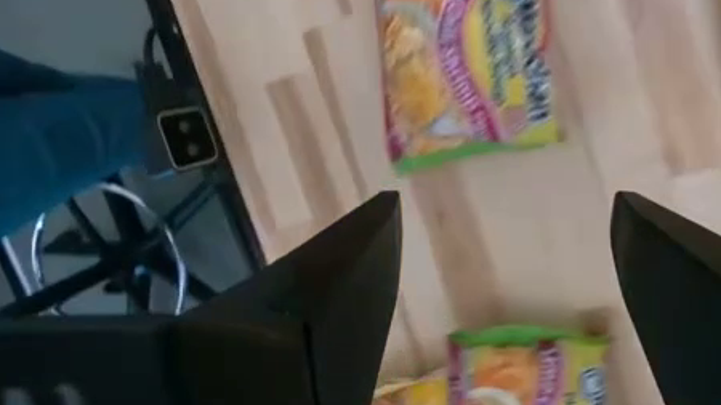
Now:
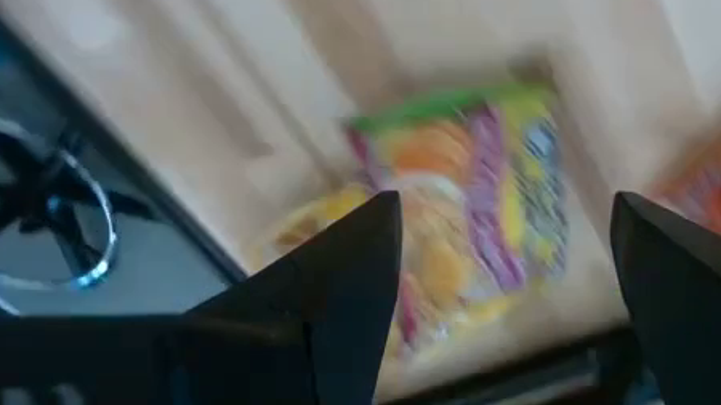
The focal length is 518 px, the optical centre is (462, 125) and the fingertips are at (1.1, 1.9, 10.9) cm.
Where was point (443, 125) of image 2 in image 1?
[520, 354]
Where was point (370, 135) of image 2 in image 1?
[465, 348]
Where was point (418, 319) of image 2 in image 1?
out of view
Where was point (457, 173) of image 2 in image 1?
[523, 396]
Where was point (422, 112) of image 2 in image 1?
[506, 338]
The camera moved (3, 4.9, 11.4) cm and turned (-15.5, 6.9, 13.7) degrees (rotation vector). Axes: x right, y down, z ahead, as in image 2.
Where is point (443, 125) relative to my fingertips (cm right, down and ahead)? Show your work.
Match in image 1: (520, 354)
Lens distortion: small
Without the rotation = (520, 354) rotated by (15.5, -6.9, -13.7) degrees = (488, 190)
Parallax in y = 190 - 125 = 65 px
Pixels from centre = 190 - 125 = 65 px
Depth = (focal length * move down - pixels from centre * move ahead) / parallax = (518 * 4.9 - 65 * 11.4) / 65 = (2538.2 - 741) / 65 = 1797.2 / 65 = 27.6 cm
Right of the camera = (x - centre x) * depth / focal length = (443 - 462) * 27.6 / 518 = -1.0 cm
Down from the camera = (y - centre y) * depth / focal length = (125 - 125) * 27.6 / 518 = 0.0 cm
From the fingertips = (right, down, depth) - fingertips = (-1.0, 0.0, 27.6) - (1.1, 1.9, 10.9) = (-2.1, -1.9, 16.7) cm
Between the fingers? no
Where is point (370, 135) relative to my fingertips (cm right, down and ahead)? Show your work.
Match in image 1: (465, 348)
Lens distortion: small
Without the rotation = (465, 348) rotated by (15.5, -6.9, -13.7) degrees = (438, 198)
Parallax in x = 438 - 370 = 68 px
Pixels from centre = 438 - 462 = -24 px
Depth = (focal length * move right - pixels from centre * move ahead) / parallax = (518 * 3 - (-24) * 11.4) / 68 = (1554 - (-273.6)) / 68 = 1827.6 / 68 = 26.9 cm
Right of the camera = (x - centre x) * depth / focal length = (370 - 462) * 26.9 / 518 = -4.8 cm
Down from the camera = (y - centre y) * depth / focal length = (135 - 125) * 26.9 / 518 = 0.5 cm
From the fingertips = (right, down, depth) - fingertips = (-4.8, 0.5, 26.9) - (1.1, 1.9, 10.9) = (-5.9, -1.4, 16.0) cm
Between the fingers? no
